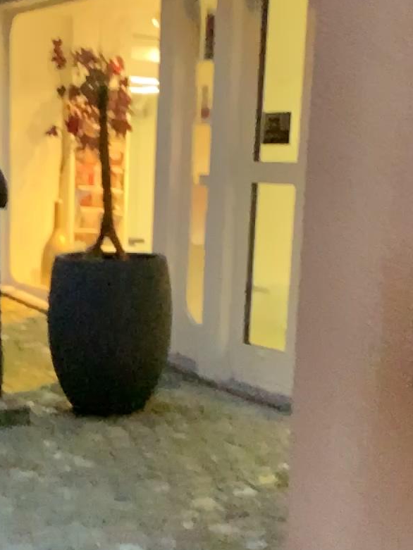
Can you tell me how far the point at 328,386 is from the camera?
7.28 feet

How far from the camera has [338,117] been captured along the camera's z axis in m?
2.20

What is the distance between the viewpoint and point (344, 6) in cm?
218

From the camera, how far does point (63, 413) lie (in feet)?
15.5

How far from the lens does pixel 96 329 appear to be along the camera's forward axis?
4.60 m

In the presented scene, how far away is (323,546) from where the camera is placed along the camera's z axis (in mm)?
2232

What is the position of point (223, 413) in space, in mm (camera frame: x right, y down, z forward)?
(72, 607, 4906)

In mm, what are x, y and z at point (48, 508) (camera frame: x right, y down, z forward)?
(-517, 764, 3614)

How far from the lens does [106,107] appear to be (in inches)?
188

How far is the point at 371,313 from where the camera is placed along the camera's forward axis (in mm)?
2157

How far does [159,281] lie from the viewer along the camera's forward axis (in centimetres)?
481
